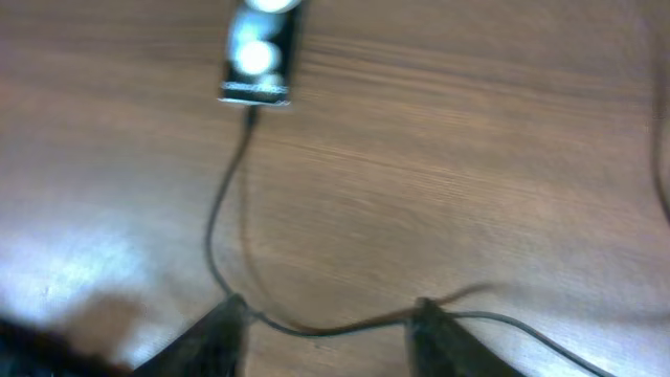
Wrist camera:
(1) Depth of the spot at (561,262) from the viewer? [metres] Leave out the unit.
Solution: 0.257
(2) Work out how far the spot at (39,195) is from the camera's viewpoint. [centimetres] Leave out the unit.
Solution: 37.8
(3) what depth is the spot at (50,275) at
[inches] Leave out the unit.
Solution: 14.2
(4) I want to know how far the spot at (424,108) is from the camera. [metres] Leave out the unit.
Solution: 0.295
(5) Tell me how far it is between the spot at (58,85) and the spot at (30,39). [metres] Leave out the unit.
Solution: 0.081
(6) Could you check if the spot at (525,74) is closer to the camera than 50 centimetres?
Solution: yes
